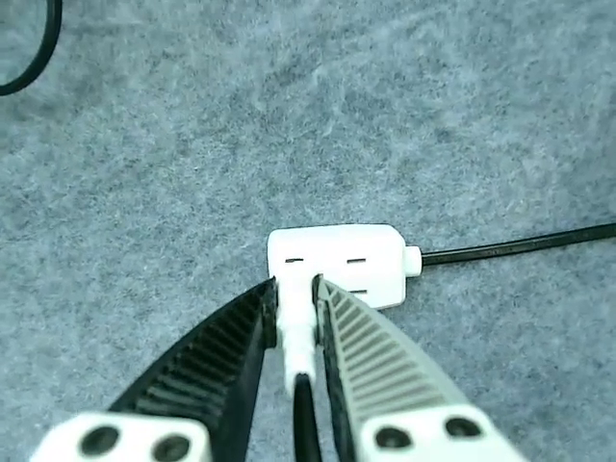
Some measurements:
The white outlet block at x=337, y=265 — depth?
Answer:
~15.0 cm
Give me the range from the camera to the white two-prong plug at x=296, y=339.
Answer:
~11.8 cm
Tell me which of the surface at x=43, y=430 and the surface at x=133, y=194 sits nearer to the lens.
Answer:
The surface at x=133, y=194
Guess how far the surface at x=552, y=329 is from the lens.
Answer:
~17.9 cm
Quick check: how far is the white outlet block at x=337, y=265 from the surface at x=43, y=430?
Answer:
~15.7 cm
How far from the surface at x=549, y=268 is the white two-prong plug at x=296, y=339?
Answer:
~11.3 cm
